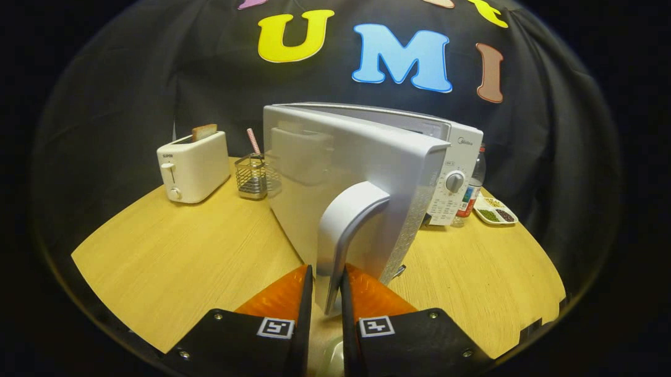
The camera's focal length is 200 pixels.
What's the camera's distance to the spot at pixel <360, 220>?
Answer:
I'd estimate 0.11 m.
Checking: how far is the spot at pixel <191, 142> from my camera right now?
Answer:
It's roughly 0.41 m from the lens.
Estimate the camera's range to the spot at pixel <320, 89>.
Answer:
The spot at pixel <320, 89> sits about 0.66 m away.
